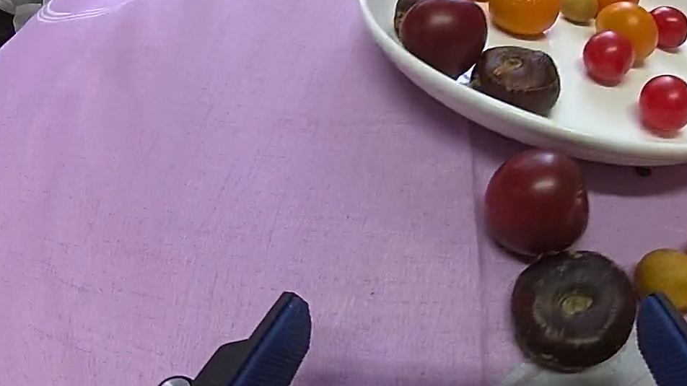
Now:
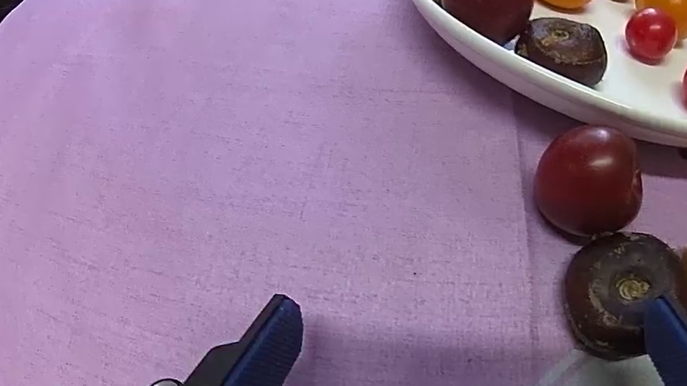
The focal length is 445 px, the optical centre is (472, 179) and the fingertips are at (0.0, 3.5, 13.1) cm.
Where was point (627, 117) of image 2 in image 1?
[575, 141]
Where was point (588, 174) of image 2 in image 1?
[531, 197]
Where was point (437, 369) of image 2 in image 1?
[392, 381]
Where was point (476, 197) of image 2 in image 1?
[431, 221]
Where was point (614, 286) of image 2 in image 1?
[557, 302]
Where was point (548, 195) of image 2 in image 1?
[495, 218]
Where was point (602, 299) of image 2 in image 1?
[545, 314]
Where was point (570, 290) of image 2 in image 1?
[516, 307]
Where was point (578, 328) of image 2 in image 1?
[524, 342]
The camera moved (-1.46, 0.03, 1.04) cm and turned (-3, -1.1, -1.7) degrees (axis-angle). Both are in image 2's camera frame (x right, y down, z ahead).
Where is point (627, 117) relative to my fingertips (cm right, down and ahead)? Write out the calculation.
In image 1: (575, 141)
Lens distortion: too large to triangulate
Depth ≈ 15.3 cm
Right of the camera ≈ 5.6 cm
Down from the camera ≈ -2.2 cm
From the fingertips = (right, down, depth) − fingertips = (5.6, -2.2, 15.3) − (0.0, 3.5, 13.1) = (5.6, -5.7, 2.2) cm
Between the fingers? no
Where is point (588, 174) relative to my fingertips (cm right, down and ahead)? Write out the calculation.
In image 1: (531, 197)
Lens distortion: small
Corrected for the turn = (531, 197) rotated by (3, 1.1, 1.7) degrees = (539, 176)
Shift in x = 539 − 588 = -49 px
Pixels from centre = 539 − 472 = 67 px
Depth = (focal length × move right − pixels from centre × move ahead) ÷ shift = (445 × (-1.46) − 67 × 1.04) ÷ (-49) = (-649.7 − 69.68) ÷ (-49) = -719.38 ÷ (-49) = 14.7 cm
Right of the camera = (x − centre x) × depth ÷ focal length = (588 − 472) × 14.7 ÷ 445 = 3.8 cm
Down from the camera = (y − centre y) × depth ÷ focal length = (174 − 179) × 14.7 ÷ 445 = -0.2 cm
From the fingertips = (right, down, depth) − fingertips = (3.8, -0.2, 14.7) − (0.0, 3.5, 13.1) = (3.8, -3.7, 1.6) cm
Between the fingers? no
